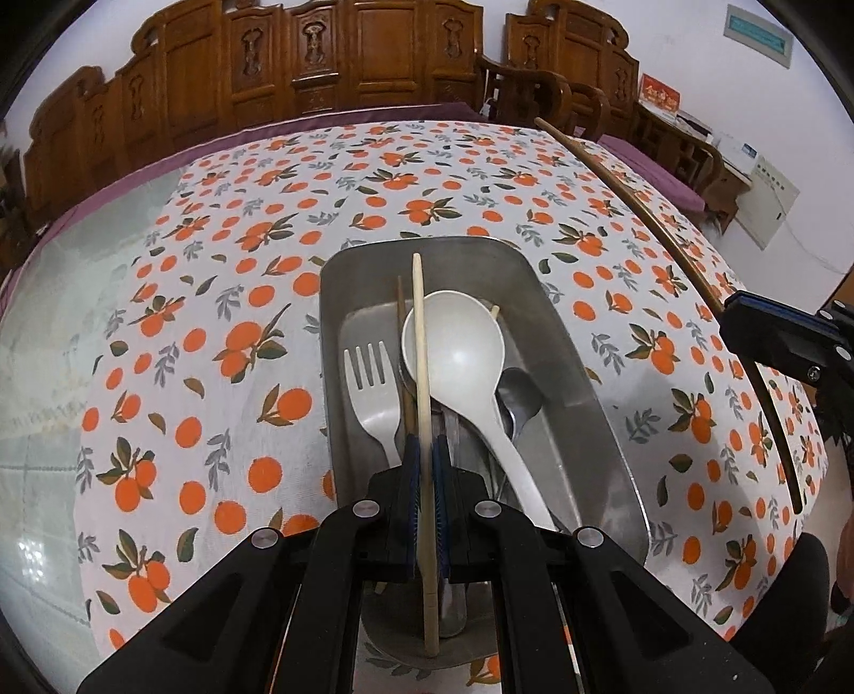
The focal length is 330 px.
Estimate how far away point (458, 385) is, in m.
0.168
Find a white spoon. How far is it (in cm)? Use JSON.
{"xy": [464, 338], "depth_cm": 17.3}
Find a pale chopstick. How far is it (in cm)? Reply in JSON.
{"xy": [428, 562], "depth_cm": 10.9}
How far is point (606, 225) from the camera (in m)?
0.332
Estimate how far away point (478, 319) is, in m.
0.175
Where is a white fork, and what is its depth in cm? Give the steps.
Position in the image: (374, 403)
Opposite edges: (354, 411), (399, 401)
Size in the image = sqrt((399 - 354)^2 + (411 - 401)^2) = 46 px
Physical size: about 2.3 cm
Distance from the camera = focal length * physical size / size in the image = 330 * 2.3 / 46 = 16.5 cm
